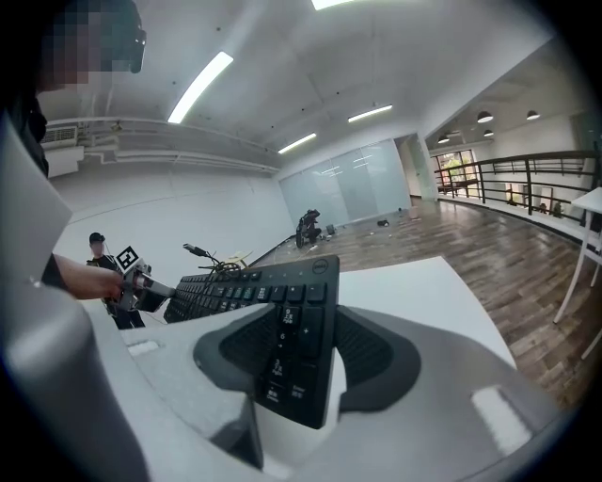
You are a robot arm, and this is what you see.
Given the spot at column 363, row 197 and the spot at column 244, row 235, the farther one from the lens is the spot at column 363, row 197.
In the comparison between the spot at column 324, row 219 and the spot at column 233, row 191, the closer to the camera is the spot at column 233, row 191.
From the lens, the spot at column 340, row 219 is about four hundred seventy-three centimetres away.
